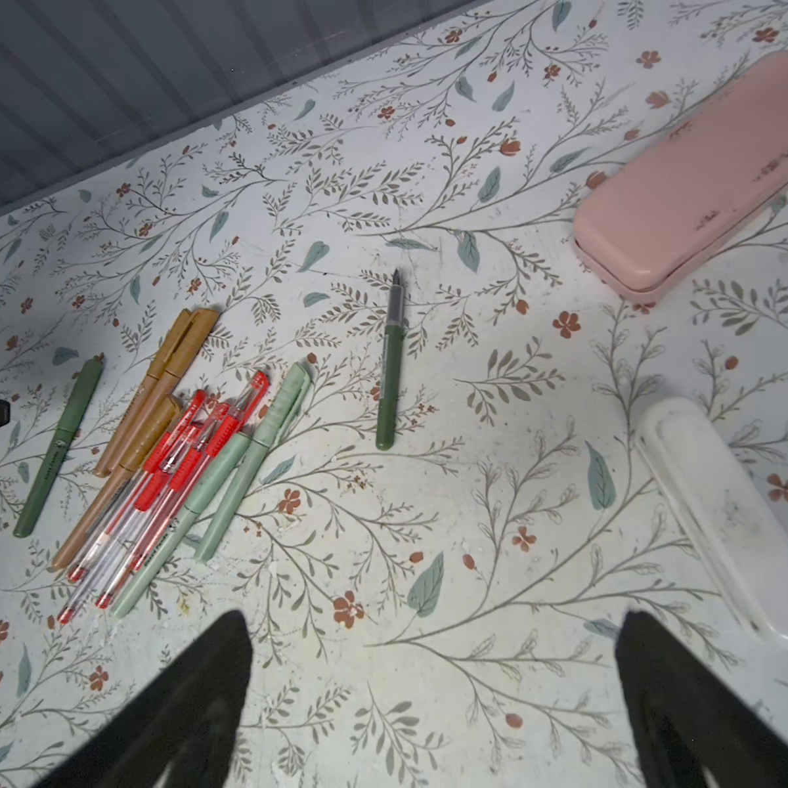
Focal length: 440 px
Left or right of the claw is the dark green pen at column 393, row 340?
left
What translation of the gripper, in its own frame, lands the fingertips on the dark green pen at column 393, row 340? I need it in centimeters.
3.6 to the left, then 2.0 down, then 22.0 forward
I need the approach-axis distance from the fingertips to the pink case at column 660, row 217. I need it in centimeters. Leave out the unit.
20.4
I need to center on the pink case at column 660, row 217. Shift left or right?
right
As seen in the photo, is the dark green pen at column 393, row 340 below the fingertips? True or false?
False.
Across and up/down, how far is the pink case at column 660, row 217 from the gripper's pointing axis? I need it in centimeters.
12.3 to the right, then 5.6 up
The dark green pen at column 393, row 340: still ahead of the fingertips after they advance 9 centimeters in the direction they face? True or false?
True.
